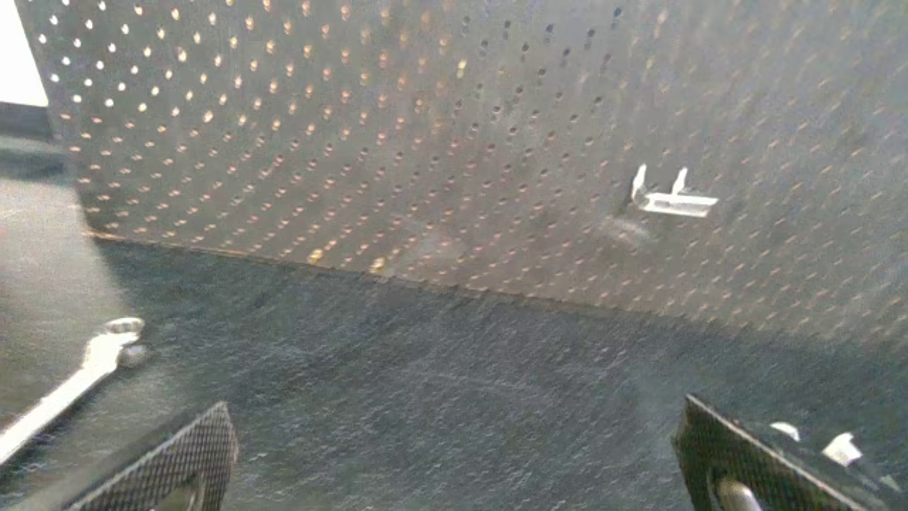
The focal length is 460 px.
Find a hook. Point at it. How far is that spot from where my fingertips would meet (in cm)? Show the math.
Where the fingertips would meet: at (446, 427), depth: about 9.6 cm
Hook: at (668, 199), depth: about 31.7 cm
Forward = object depth - fingertip depth = 31.7 - 9.6 = 22.1 cm
Right of the fingertips: about 15.5 cm
Down from the fingertips: about -7.5 cm
Total distance = sqrt(forward^2 + right^2 + down^2) = sqrt(22.1^2 + 15.5^2 + (-7.5)^2) = 28.0 cm
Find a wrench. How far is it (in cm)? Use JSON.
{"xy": [71, 383], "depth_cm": 27.0}
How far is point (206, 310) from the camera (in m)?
0.34
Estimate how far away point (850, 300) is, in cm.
34.0
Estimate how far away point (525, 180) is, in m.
0.33
